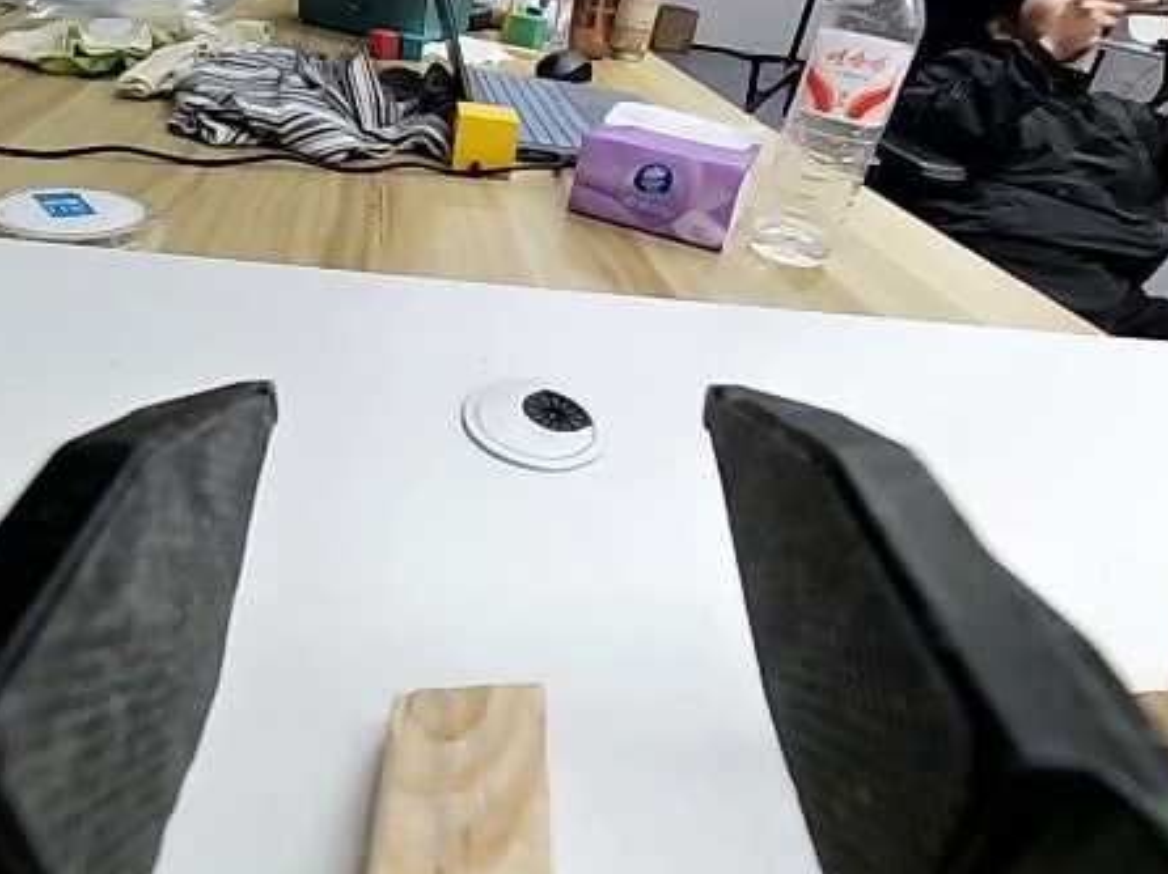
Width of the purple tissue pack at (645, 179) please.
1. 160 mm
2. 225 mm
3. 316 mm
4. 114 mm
4
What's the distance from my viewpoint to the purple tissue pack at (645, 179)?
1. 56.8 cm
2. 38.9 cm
1
